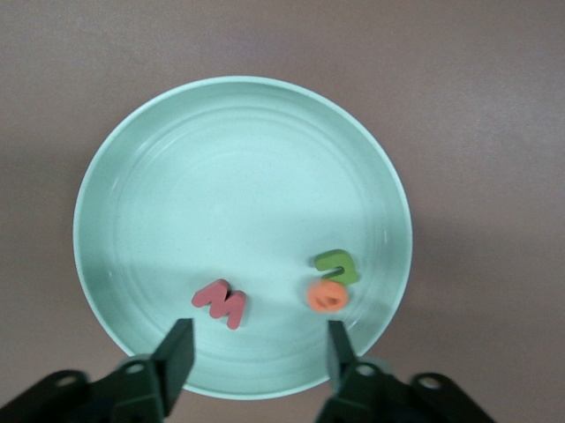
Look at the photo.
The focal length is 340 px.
the green plate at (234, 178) vertical alignment error from the tool axis, hand camera:
up by 3.0in
sideways move to the green plate:
left by 0.8in
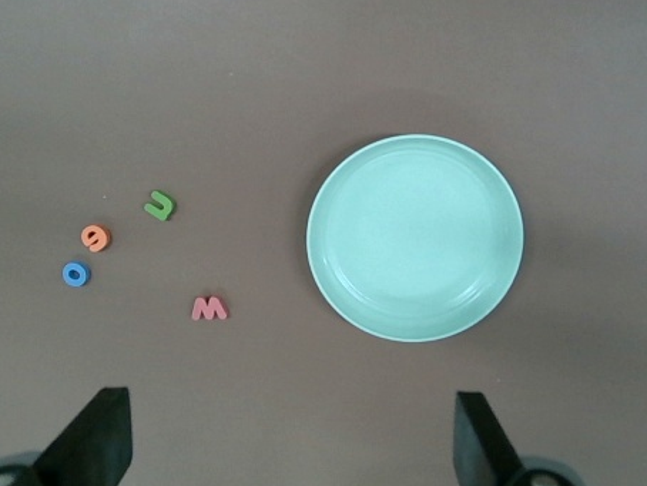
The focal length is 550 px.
sideways move to the blue plate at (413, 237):
right by 3.5in
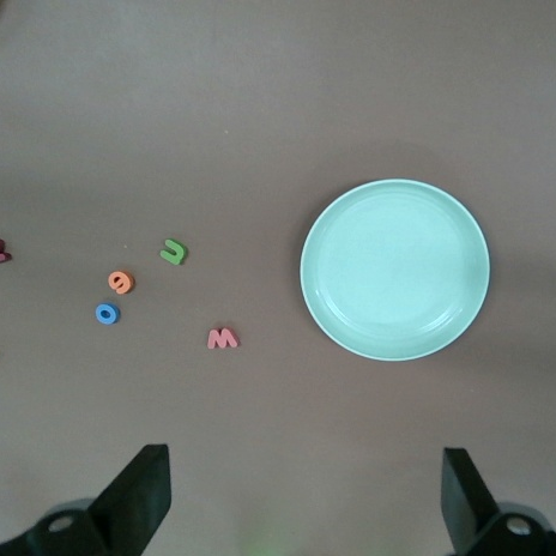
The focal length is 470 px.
sideways move to the blue plate at (394, 260):
right by 2.9in
